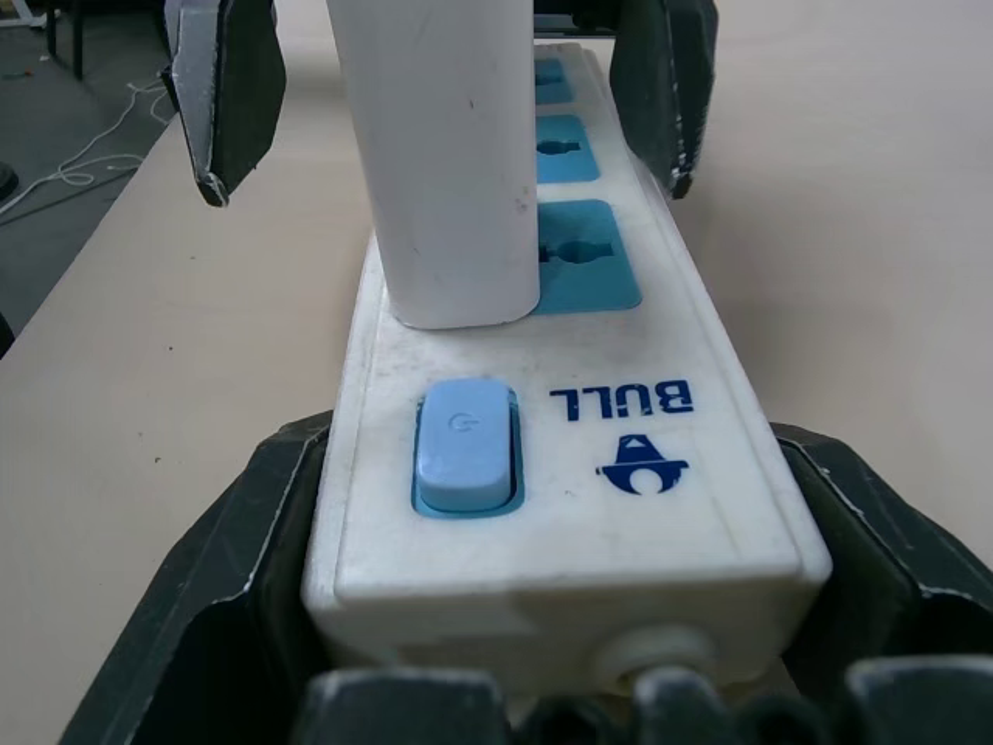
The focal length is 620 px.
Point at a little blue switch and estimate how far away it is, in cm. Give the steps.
Position in the image: (463, 469)
Opposite edges: (418, 445), (509, 445)
Apparent size = 509 - 418 = 91 px
Actual size ≈ 1.0 cm
Distance = focal length · actual size / apparent size = 620 · 1.0 / 91 = 6.8 cm
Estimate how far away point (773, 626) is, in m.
0.07
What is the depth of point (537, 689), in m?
0.07
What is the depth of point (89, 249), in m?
0.18
